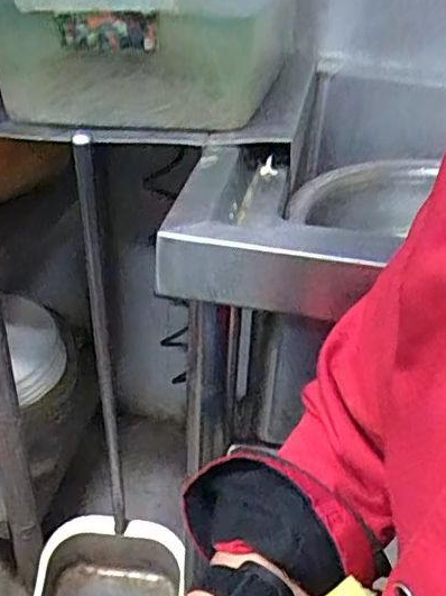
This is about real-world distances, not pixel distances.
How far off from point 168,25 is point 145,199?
0.528 meters

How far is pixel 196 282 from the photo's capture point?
0.487 m

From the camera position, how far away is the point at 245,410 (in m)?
0.645

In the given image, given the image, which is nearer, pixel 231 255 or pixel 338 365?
pixel 338 365

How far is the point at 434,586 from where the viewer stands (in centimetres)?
25.7

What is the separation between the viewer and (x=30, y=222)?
100.1 centimetres

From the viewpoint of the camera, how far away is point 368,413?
1.307 ft

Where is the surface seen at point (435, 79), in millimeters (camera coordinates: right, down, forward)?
(297, -304, 1002)

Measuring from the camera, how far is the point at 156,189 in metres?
1.147

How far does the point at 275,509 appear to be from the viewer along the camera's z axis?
15.39 inches

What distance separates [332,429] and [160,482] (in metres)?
0.959

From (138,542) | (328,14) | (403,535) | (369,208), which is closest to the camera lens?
(403,535)

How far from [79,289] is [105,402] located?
464mm

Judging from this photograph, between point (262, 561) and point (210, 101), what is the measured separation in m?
0.434

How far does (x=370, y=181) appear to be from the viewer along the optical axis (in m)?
0.935

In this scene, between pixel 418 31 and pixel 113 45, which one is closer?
pixel 113 45

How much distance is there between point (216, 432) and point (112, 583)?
0.624 metres

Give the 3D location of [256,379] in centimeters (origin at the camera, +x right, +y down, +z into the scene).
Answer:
(3.1, 7.7, 63.5)

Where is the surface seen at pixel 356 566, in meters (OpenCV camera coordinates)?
(0.075, 0.149, 0.370)

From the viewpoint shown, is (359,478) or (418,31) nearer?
(359,478)

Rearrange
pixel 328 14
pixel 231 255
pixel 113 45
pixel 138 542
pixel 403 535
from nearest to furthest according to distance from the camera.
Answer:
pixel 403 535
pixel 231 255
pixel 113 45
pixel 328 14
pixel 138 542

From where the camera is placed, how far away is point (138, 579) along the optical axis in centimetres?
113.8

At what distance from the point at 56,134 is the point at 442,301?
0.497 meters
